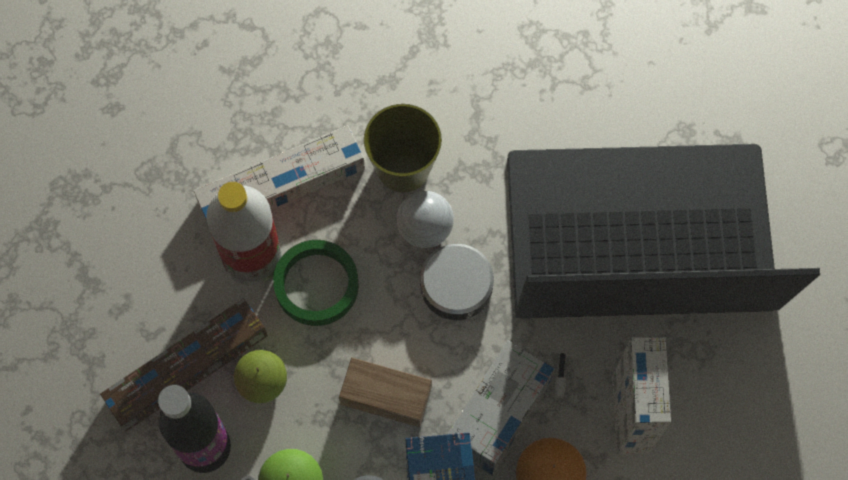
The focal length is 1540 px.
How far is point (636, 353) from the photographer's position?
5.283 feet

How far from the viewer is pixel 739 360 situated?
1778 millimetres

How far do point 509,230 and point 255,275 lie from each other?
305 mm

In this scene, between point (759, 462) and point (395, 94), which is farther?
point (395, 94)

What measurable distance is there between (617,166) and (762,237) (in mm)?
190

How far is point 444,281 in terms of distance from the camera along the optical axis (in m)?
1.772

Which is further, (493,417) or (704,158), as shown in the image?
(704,158)

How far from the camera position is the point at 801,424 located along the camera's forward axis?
1.754 m

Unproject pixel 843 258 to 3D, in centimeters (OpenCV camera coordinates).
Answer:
(49.5, 2.2, 181.9)

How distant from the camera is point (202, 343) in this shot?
1.744 m

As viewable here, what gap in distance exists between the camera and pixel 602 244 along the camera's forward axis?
5.940 ft

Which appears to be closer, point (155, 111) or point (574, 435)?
point (574, 435)

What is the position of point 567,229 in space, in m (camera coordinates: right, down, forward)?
(0.169, -0.012, 1.817)

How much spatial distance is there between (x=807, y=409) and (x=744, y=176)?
0.286 metres

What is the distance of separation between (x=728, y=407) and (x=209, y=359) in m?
0.592

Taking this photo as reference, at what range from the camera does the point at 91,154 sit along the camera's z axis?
186.0 centimetres

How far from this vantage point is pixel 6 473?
1.733 meters
